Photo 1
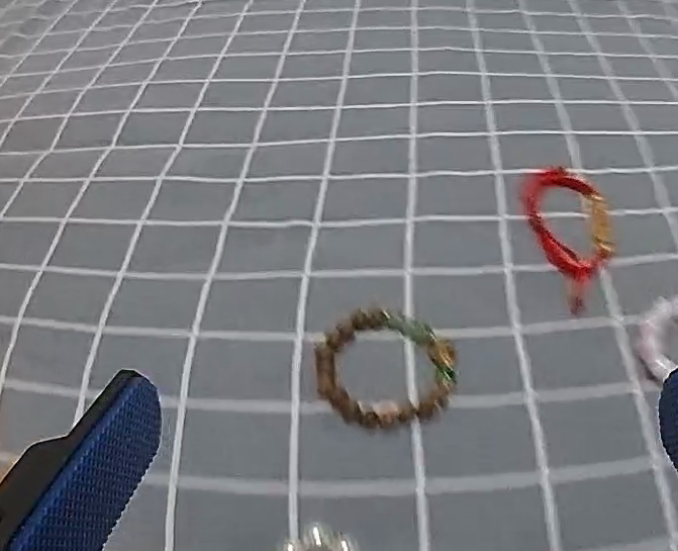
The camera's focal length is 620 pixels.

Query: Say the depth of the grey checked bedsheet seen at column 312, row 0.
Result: Around 513mm
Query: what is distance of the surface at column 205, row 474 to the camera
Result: Around 243mm
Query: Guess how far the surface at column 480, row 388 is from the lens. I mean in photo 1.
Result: Around 259mm
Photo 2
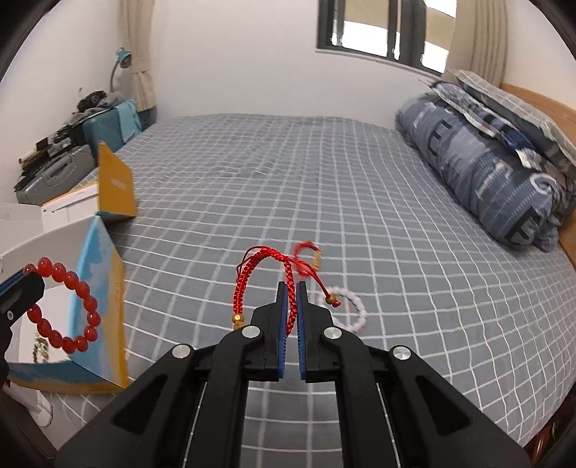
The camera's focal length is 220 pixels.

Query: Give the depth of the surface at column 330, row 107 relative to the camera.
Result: Around 997mm
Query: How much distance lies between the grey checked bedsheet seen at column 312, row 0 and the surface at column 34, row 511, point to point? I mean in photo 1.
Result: Around 518mm
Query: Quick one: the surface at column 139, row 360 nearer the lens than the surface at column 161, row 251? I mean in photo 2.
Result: Yep
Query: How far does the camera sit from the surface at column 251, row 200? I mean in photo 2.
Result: Around 510mm
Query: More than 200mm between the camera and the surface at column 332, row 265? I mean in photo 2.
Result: Yep
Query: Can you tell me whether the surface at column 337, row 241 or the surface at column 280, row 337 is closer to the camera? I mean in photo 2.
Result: The surface at column 280, row 337
